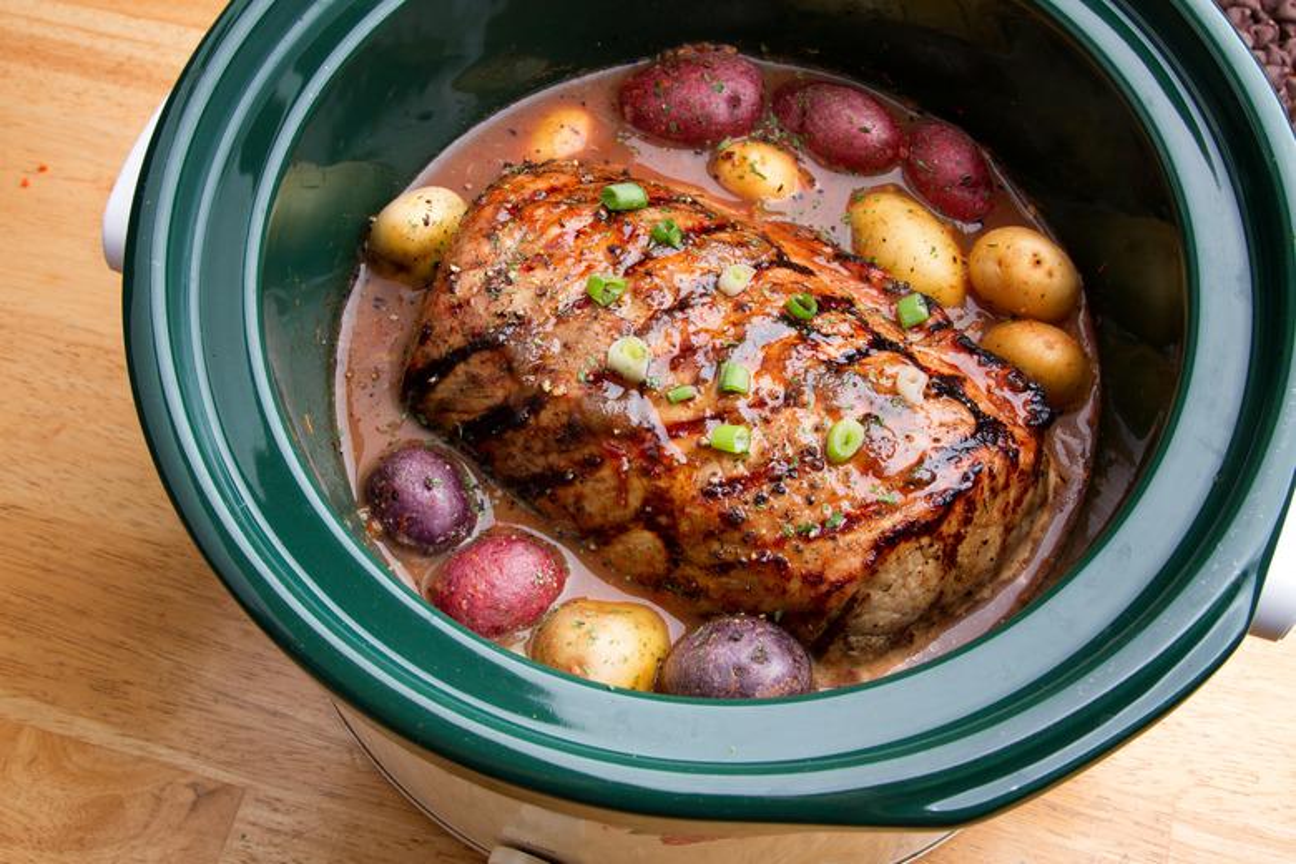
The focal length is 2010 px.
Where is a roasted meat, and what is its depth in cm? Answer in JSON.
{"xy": [798, 391], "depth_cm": 61.0}
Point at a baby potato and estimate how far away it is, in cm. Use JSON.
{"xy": [603, 642], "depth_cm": 60.7}
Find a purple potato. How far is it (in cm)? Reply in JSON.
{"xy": [736, 662], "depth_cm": 58.9}
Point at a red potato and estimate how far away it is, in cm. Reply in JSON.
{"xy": [695, 95], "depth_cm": 70.8}
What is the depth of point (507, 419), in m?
0.638
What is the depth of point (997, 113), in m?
0.703
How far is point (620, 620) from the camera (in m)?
0.616
